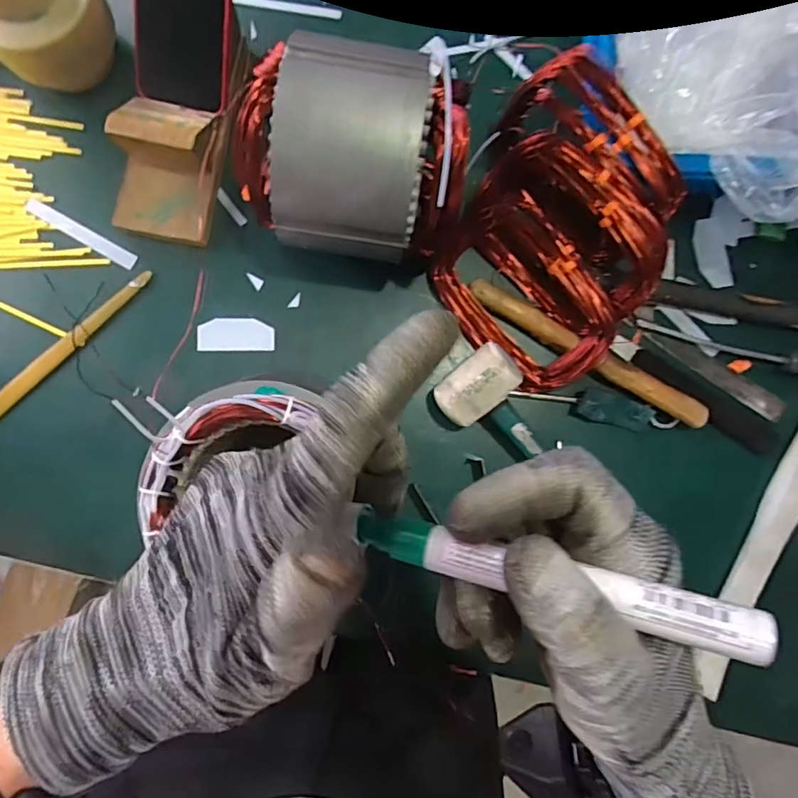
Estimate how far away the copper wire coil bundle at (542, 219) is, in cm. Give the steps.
Endpoints: (641, 112), (465, 337)
Real span ≈ 25.4 cm
Apparent span = √((641 - 465)² + (337 - 112)²) = 286 px
Focal length ≈ 560 px
Distance = focal length × real span / apparent span = 560 × 25.4 / 286 = 49.7 cm
